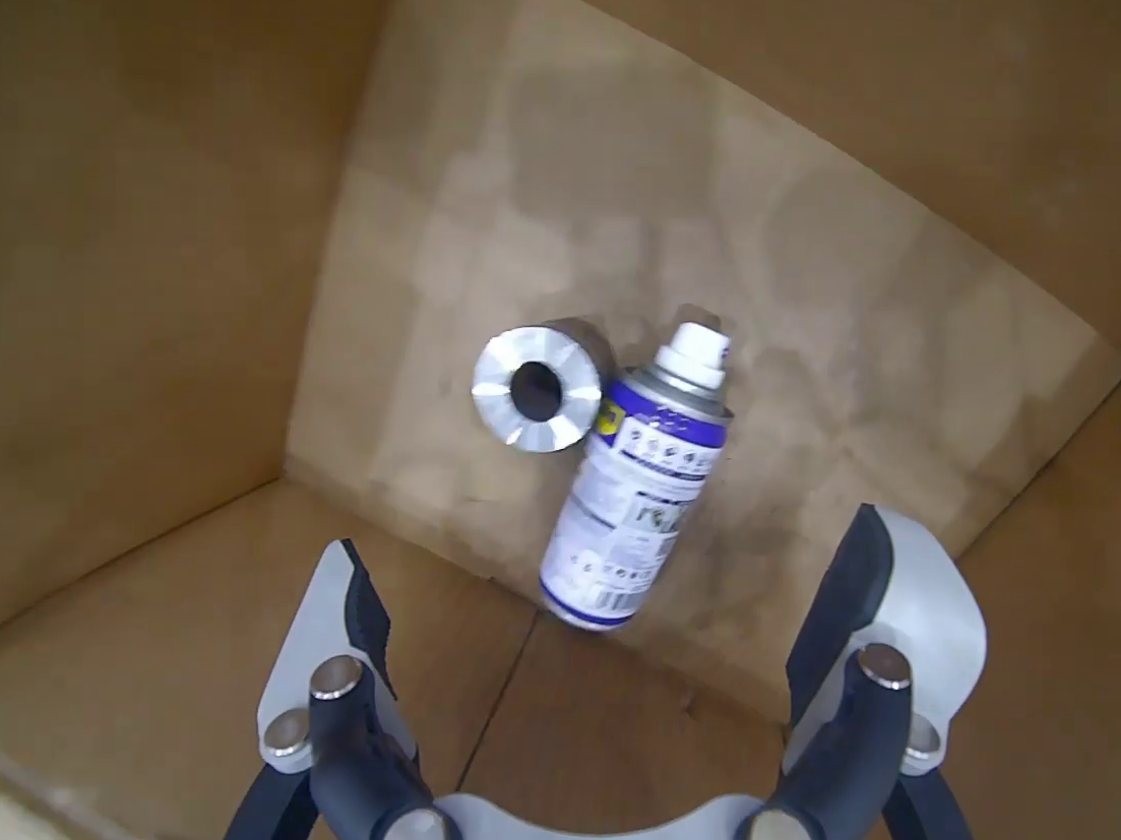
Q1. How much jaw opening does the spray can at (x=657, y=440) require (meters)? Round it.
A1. 0.04

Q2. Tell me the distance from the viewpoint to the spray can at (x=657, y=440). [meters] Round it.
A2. 0.17

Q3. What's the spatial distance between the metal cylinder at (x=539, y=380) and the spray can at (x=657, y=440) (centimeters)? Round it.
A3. 5

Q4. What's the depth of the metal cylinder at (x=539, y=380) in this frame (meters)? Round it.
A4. 0.17

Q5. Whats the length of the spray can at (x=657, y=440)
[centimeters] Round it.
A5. 12

